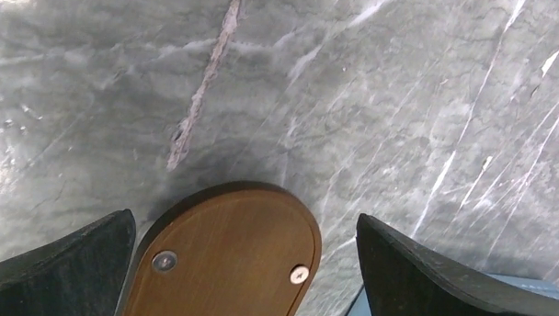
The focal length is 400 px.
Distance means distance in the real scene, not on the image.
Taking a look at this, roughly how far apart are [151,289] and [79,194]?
55 mm

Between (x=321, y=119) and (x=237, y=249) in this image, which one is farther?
(x=321, y=119)

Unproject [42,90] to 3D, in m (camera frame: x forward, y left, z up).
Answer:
(0.152, 0.093, 0.027)

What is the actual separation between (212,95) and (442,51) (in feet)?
0.45

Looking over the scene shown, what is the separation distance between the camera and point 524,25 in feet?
0.83

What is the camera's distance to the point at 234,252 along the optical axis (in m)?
0.19

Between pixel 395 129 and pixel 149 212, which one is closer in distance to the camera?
pixel 149 212

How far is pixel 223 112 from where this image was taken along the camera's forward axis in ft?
0.62

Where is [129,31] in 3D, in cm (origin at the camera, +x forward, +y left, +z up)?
(15.7, 6.0, 5.0)

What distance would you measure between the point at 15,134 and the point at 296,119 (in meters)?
0.13

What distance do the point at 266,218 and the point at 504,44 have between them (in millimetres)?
184

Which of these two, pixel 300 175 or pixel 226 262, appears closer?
pixel 226 262

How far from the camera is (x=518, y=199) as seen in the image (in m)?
0.34

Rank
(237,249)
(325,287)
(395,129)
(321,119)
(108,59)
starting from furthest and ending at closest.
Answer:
(325,287)
(395,129)
(321,119)
(237,249)
(108,59)

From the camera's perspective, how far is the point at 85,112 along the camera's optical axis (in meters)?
0.16

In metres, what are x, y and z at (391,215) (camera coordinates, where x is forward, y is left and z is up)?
(0.277, -0.077, -0.040)

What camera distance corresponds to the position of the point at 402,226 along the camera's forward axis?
11.32 inches

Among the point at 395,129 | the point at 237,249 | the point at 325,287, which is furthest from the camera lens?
the point at 325,287

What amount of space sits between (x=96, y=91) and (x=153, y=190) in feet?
0.18

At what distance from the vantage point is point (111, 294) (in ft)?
0.41

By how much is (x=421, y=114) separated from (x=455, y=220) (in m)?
0.11

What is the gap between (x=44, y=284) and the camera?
84 mm

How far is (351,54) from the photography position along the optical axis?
20.7 centimetres
